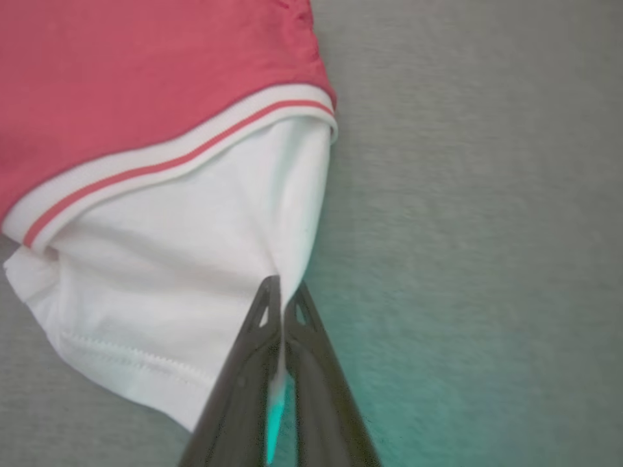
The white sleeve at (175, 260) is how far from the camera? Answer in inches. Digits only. 4.2
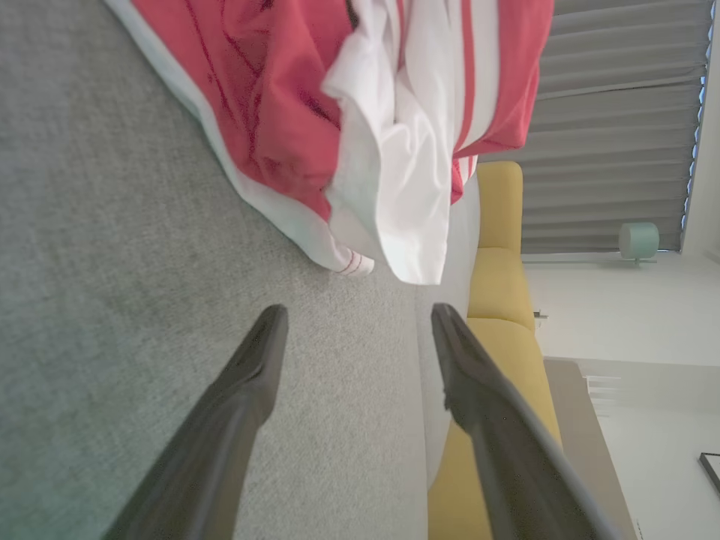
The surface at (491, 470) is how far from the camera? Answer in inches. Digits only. 2.6
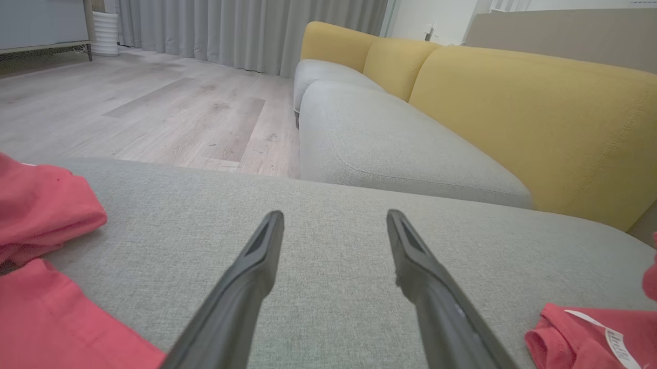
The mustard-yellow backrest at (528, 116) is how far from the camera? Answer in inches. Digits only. 30.5
